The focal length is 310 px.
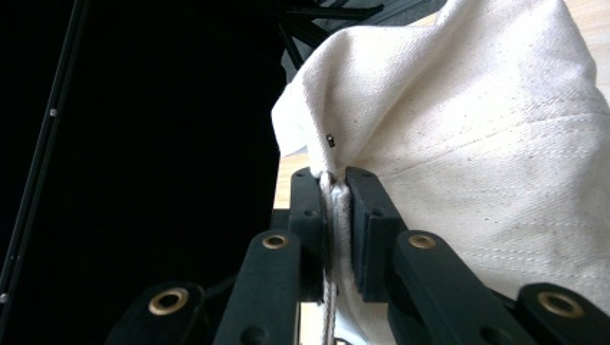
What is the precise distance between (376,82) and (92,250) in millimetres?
1122

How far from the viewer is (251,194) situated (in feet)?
4.32

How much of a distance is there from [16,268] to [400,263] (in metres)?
1.18

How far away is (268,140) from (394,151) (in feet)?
4.06

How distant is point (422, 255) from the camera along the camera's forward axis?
6.7 centimetres

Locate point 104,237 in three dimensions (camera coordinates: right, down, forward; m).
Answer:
(-0.639, 0.210, 0.992)

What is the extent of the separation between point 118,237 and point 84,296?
195mm

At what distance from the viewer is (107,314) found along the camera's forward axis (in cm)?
99.8

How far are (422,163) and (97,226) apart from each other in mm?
1098

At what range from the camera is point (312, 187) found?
0.323 feet

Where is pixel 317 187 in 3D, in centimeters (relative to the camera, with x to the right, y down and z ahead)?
(0.4, 0.5, 9.9)

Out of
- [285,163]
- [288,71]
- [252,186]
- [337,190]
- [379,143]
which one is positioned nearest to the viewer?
[337,190]

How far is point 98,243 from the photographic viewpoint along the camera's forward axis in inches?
38.71

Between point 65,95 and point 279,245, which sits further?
point 65,95

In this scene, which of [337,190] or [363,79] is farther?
[363,79]

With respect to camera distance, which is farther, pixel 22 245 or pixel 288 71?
pixel 288 71

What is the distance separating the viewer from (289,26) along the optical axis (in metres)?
1.39

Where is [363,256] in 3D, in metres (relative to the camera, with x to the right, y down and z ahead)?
(0.016, 0.023, 0.084)

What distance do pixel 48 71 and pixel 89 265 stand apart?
0.59 m

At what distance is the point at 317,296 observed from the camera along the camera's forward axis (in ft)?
0.28

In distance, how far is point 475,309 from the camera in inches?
2.08

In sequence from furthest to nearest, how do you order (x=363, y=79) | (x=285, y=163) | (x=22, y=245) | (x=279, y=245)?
(x=22, y=245) → (x=285, y=163) → (x=363, y=79) → (x=279, y=245)

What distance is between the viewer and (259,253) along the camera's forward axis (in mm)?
68
